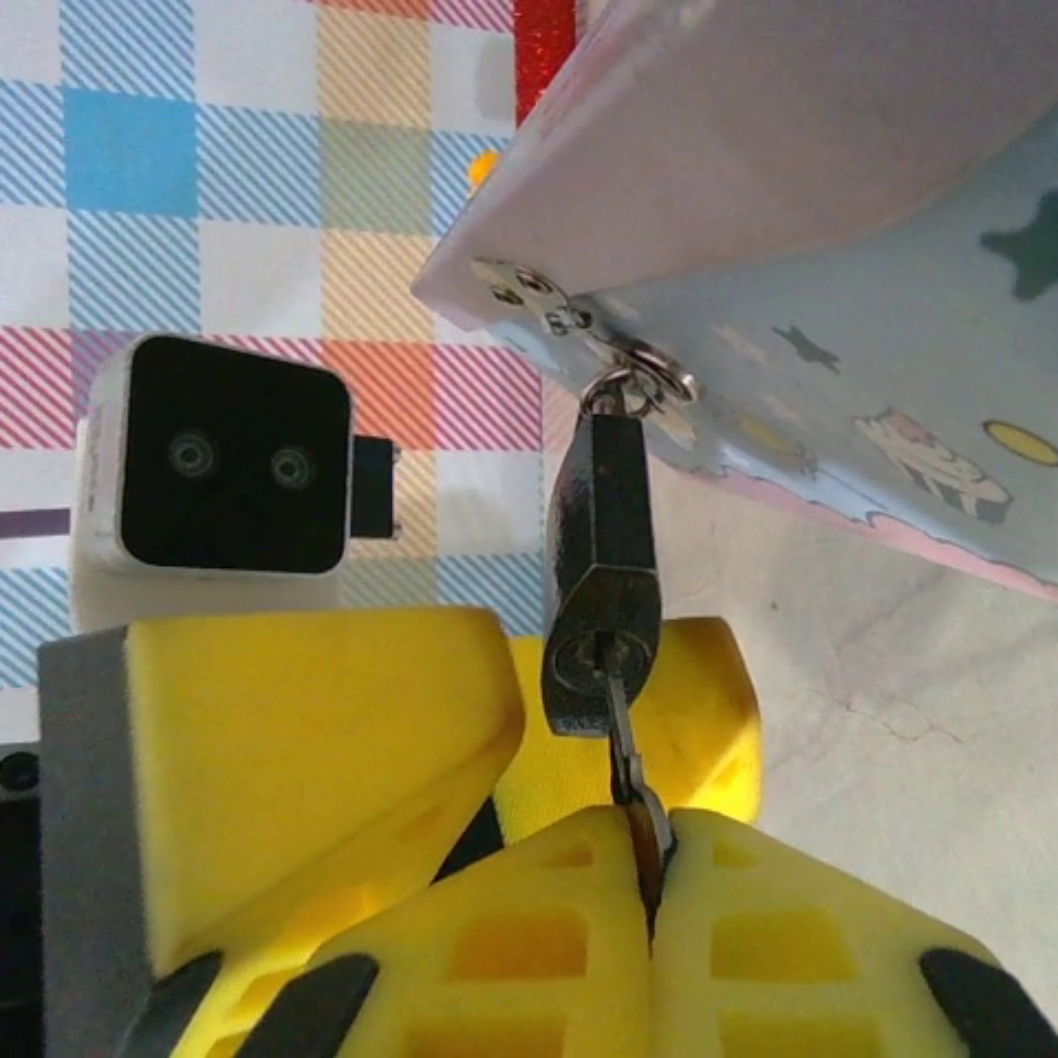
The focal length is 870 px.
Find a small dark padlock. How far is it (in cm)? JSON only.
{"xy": [605, 589], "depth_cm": 9.8}
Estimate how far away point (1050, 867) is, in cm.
19.1
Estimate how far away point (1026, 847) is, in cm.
19.8
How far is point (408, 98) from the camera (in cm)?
69.8
